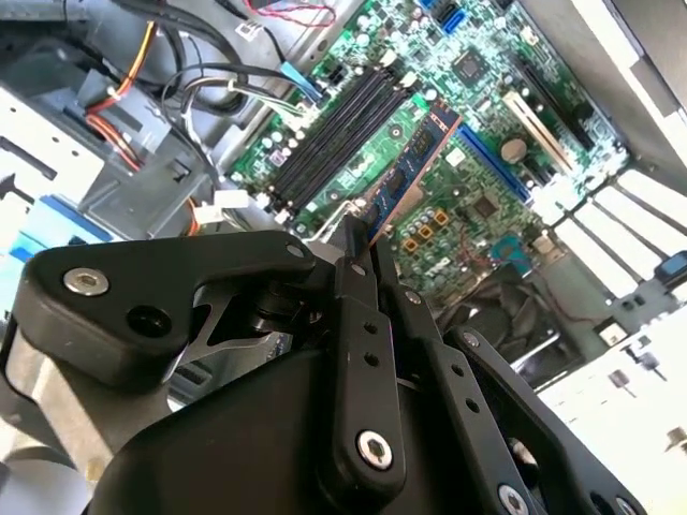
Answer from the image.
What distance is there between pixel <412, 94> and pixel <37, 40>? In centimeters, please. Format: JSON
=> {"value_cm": 24.6}
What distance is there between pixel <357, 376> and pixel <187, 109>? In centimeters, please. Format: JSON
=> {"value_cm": 28.5}
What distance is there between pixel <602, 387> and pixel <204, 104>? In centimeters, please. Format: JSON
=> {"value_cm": 51.7}
